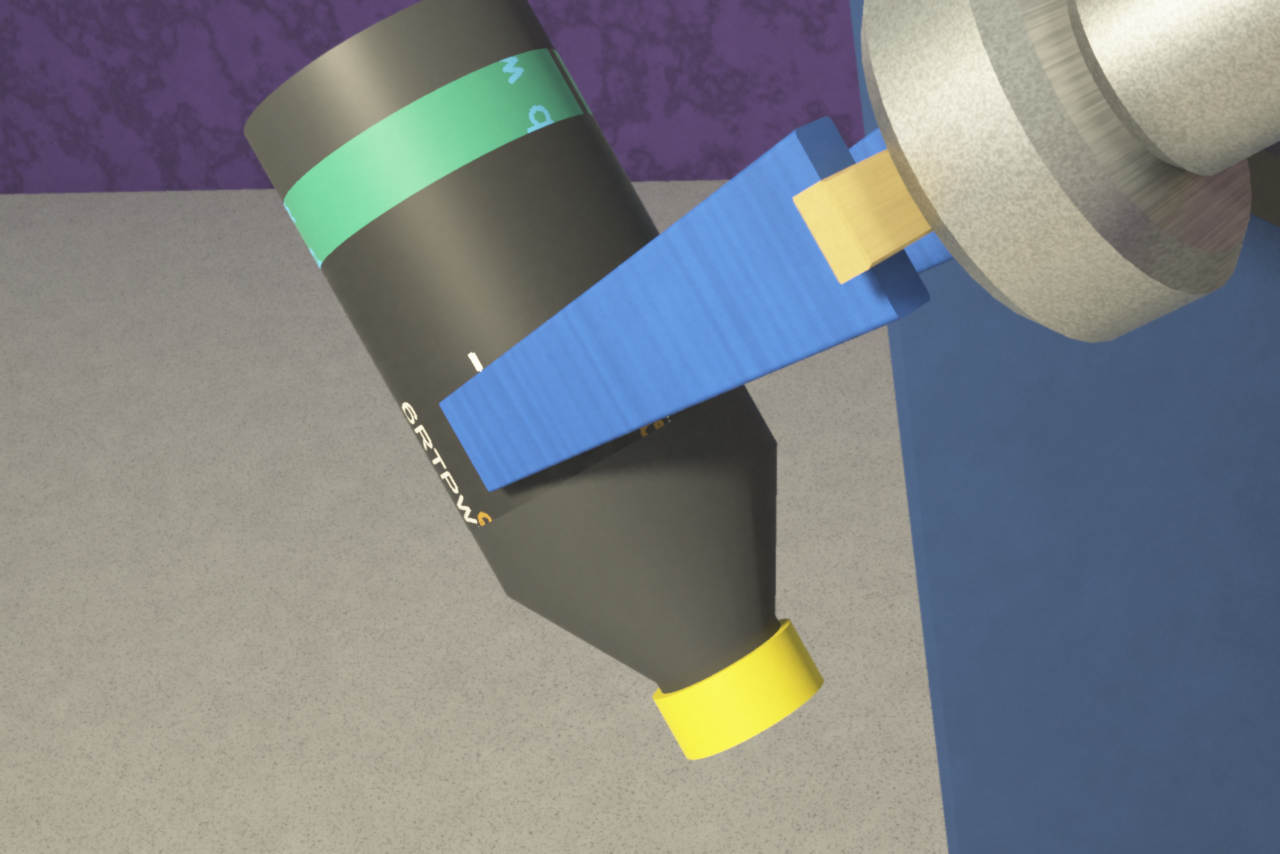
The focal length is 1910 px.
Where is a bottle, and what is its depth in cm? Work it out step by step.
Pixel: (470, 257)
Opposite edges: (365, 30), (761, 730)
Size in the image = √((761 − 365)² + (730 − 30)²) = 804 px
Actual size ≈ 14.3 cm
Distance = focal length × actual size / size in the image = 1910 × 14.3 / 804 = 34.0 cm
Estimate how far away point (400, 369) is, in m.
0.344
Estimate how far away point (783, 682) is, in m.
0.350
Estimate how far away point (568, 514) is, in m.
0.334
